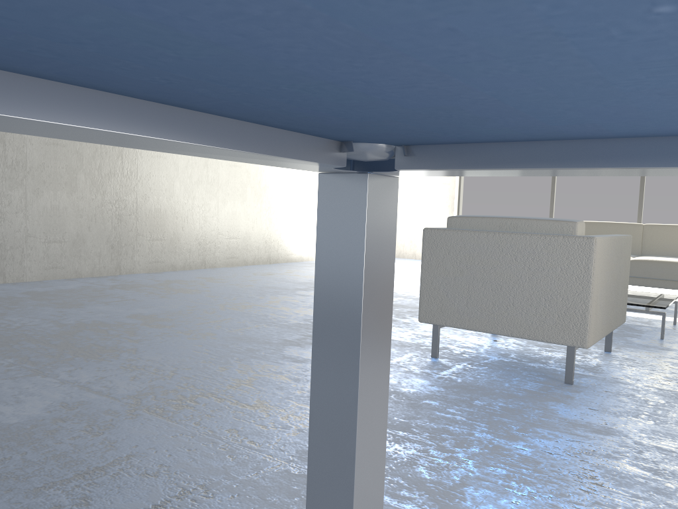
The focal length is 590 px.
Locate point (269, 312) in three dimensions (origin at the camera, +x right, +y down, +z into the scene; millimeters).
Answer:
(-436, 365, 3699)

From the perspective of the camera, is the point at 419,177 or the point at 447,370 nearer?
the point at 447,370

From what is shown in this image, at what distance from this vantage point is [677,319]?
4095mm

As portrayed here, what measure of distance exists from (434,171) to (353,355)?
1.10ft

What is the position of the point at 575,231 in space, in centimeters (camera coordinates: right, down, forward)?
(95, -9, 236)

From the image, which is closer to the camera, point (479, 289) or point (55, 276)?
point (479, 289)

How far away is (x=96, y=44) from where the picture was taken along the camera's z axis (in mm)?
383

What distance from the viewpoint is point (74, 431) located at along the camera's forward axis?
1.67 m

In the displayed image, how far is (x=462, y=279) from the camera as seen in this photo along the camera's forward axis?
258cm

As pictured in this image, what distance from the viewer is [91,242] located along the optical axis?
5.04 m

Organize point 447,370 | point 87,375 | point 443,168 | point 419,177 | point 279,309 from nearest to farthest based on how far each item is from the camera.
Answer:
point 443,168 → point 87,375 → point 447,370 → point 279,309 → point 419,177

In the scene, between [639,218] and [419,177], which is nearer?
[639,218]

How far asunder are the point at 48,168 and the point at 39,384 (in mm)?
3130

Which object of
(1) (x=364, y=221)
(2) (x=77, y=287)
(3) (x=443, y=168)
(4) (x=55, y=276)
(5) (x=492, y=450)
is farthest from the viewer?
(4) (x=55, y=276)

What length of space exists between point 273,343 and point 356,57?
2.55m

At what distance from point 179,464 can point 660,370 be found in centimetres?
218

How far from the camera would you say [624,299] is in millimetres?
2853

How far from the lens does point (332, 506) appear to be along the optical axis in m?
1.02

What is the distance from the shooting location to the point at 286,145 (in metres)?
0.76

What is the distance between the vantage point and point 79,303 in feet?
12.3

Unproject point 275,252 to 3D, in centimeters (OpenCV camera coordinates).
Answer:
(-75, -3, 699)

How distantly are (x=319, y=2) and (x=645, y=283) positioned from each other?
504cm

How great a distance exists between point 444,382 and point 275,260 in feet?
16.0
